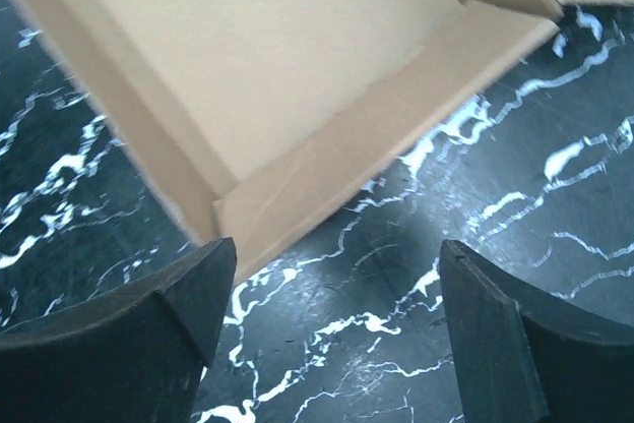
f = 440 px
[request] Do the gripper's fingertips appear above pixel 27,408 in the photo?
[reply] Yes.
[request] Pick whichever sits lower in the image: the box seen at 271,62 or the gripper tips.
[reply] The gripper tips.
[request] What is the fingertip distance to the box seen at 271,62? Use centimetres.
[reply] 14.8 cm.
